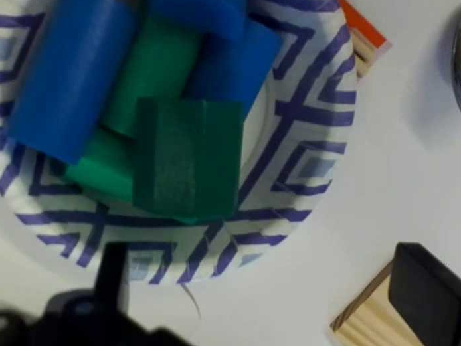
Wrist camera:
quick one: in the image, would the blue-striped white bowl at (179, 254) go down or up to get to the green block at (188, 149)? Up.
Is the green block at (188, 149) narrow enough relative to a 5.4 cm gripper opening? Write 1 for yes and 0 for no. 1
